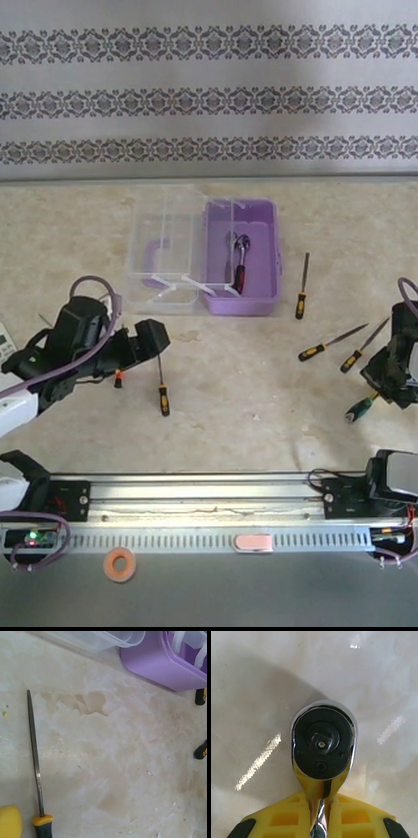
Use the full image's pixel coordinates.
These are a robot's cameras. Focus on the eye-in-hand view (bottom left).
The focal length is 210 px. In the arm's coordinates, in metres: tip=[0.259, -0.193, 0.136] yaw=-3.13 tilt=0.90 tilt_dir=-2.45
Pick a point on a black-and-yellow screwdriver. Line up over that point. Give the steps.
Black-and-yellow screwdriver: pixel (36, 771)
Where the gripper would land: (20, 786)
Gap right in the picture ≈ 0.011 m
Gap up in the picture ≈ 0.012 m
Picture right, in the arm's axes = (cos(yaw), sin(yaw)) = (cos(-3.13), sin(-3.13)) = (-1.000, -0.012)
Picture up, in the arm's axes = (-sin(yaw), cos(yaw)) = (0.012, -1.000)
Move = gap right × picture right + gap up × picture up = 0.011 × (-1.000, -0.012) + 0.012 × (0.012, -1.000) = (-0.011, -0.012) m
Goal = tip + move = (0.259, -0.193) + (-0.011, -0.012) = (0.248, -0.205) m
Distance to move = √((-0.011)² + (-0.012)²) = 0.016 m
Lined up already (within 0.02 m)? 0.016 < 0.02, so yes
